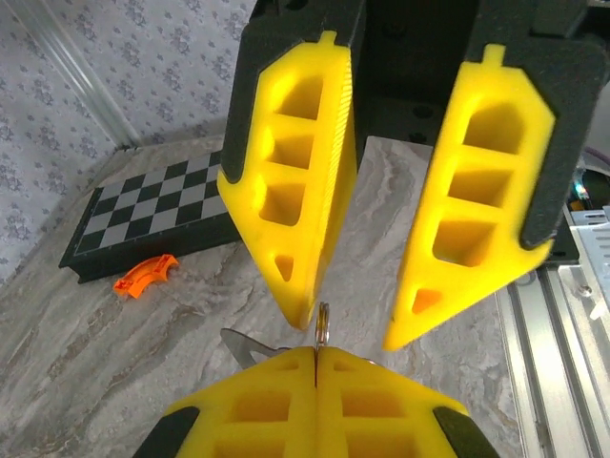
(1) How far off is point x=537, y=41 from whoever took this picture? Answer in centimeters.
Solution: around 7.2 cm
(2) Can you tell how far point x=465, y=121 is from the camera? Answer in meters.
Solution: around 0.074 m
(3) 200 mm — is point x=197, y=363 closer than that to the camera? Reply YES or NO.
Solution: NO
